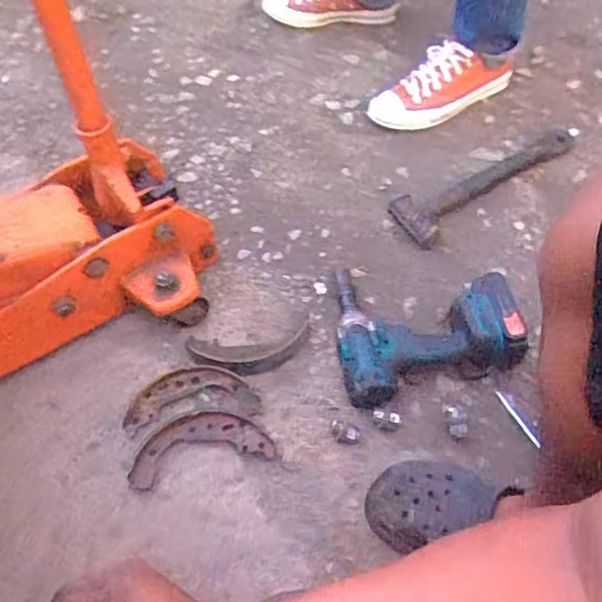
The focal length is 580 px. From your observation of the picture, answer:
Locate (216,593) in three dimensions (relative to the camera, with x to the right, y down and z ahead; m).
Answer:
(-0.096, 0.332, 0.656)

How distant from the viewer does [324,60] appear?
1.103 m

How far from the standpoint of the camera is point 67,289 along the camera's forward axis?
2.437 ft

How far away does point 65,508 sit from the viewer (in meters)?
0.717

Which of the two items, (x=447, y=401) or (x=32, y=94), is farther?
(x=32, y=94)

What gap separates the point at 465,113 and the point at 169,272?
23.23 inches

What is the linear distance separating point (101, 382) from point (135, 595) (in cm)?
46.8

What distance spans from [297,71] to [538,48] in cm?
43.1

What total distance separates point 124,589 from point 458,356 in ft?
1.644

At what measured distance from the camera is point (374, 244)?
0.891 metres

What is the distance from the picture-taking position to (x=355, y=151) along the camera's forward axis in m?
1.002

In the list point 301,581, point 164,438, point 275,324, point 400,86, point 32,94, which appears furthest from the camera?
point 32,94

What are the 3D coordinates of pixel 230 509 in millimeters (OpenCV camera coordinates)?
(-84, 251, 692)

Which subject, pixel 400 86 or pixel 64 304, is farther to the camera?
pixel 400 86

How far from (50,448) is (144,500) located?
0.153 m

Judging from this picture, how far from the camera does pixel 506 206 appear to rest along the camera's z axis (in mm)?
914

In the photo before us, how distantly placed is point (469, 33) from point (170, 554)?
2.697ft

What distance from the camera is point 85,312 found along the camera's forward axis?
0.771 m

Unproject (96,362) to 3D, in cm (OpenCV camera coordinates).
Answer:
(-28.3, 8.5, 79.8)

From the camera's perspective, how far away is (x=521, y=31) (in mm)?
947

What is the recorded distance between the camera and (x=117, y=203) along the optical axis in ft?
2.403

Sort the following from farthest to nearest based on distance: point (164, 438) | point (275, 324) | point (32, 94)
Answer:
point (32, 94)
point (275, 324)
point (164, 438)

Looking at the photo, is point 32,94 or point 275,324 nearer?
point 275,324
